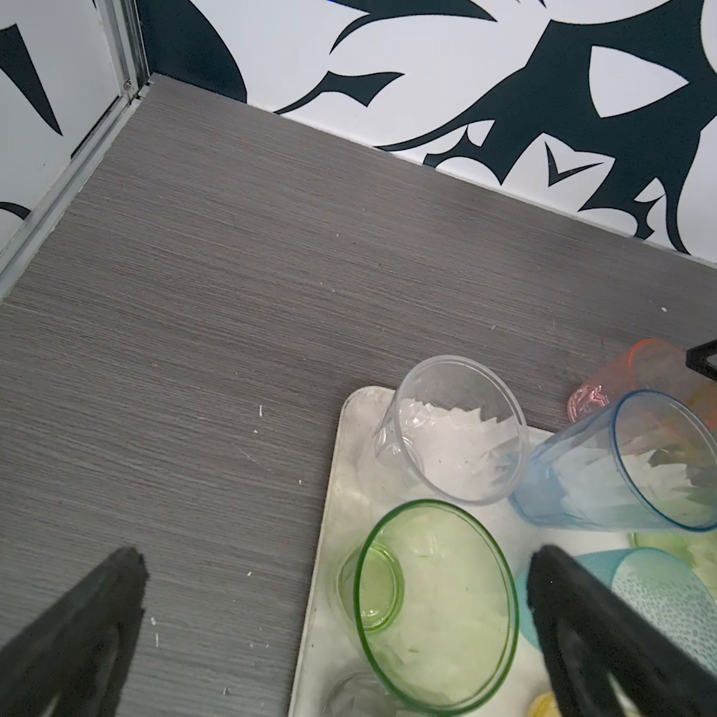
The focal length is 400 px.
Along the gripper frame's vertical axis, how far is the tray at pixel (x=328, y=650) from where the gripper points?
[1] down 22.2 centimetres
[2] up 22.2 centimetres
1
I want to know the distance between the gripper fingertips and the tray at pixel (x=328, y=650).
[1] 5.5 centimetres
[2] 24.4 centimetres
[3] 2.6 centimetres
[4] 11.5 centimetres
2
